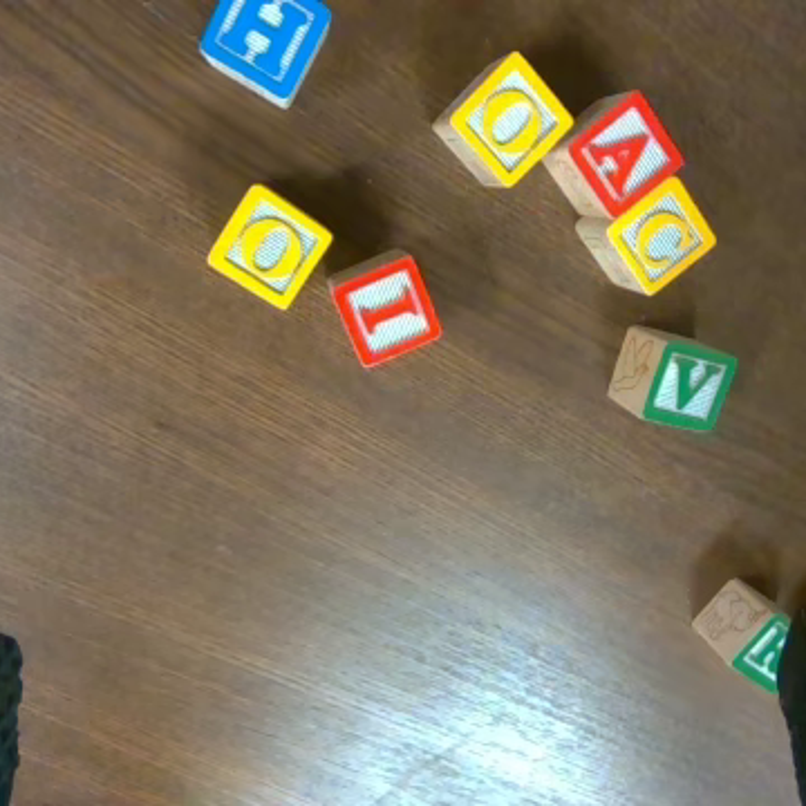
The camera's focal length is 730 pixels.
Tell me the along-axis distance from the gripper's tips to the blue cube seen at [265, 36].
Approximately 17.2cm

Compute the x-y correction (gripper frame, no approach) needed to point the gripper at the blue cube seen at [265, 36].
Left by 3.3cm, then up by 7.6cm

